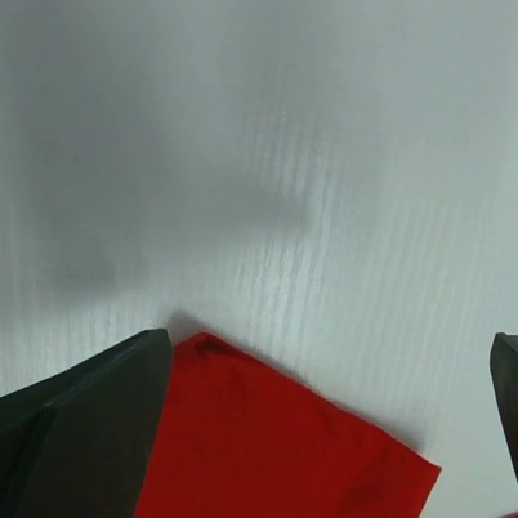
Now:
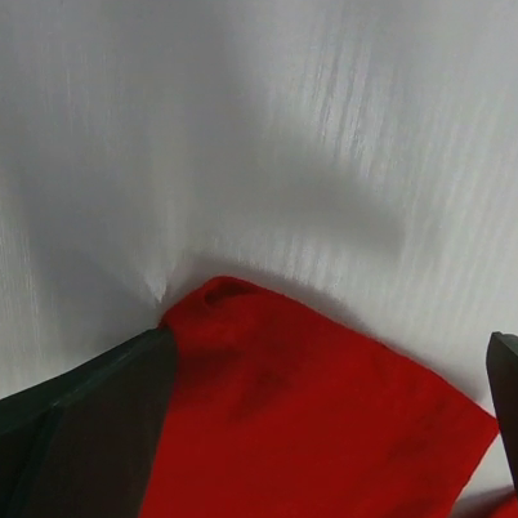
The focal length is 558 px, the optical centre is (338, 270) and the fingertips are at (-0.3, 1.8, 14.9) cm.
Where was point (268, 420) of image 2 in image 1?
[236, 469]
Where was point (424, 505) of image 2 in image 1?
out of view
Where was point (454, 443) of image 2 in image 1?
[399, 490]
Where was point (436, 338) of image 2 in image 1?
[376, 397]
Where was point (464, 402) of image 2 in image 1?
[405, 453]
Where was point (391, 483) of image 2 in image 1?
out of view
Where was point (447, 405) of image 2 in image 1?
[390, 456]
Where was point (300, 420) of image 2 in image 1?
[264, 469]
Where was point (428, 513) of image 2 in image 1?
out of view
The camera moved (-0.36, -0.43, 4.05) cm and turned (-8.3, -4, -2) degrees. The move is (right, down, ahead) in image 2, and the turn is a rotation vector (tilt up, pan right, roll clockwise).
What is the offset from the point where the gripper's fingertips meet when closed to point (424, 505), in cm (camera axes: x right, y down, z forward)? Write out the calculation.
In image 1: out of view, so can't triangulate
Depth by eye ≈ 22.1 cm
Right of the camera = (x - centre x) * depth / focal length = (424 - 338) * 22.1 / 558 = 3.4 cm
Down from the camera = (y - centre y) * depth / focal length = (505 - 270) * 22.1 / 558 = 9.3 cm
From the fingertips = (right, down, depth) - fingertips = (3.4, 9.3, 22.1) - (-0.3, 1.8, 14.9) = (3.7, 7.5, 7.2) cm
Between the fingers? no
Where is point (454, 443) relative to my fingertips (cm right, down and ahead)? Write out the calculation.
In image 1: (399, 490)
Lens distortion: small
With the camera's turn undone = (399, 490) rotated by (8.3, 4, 2) degrees = (429, 405)
Parallax in y = 405 - 443 = -38 px
Pixels from centre = 405 - 270 = 135 px
Depth = (focal length * move down - pixels from centre * move ahead) / parallax = (558 * (-0.43) - 135 * 4.05) / (-38) = (-239.94 - 546.75) / (-38) = -786.69 / (-38) = 20.7 cm
Right of the camera = (x - centre x) * depth / focal length = (454 - 338) * 20.7 / 558 = 4.3 cm
Down from the camera = (y - centre y) * depth / focal length = (443 - 270) * 20.7 / 558 = 6.4 cm
From the fingertips = (right, down, depth) - fingertips = (4.3, 6.4, 20.7) - (-0.3, 1.8, 14.9) = (4.6, 4.6, 5.8) cm
Between the fingers? no
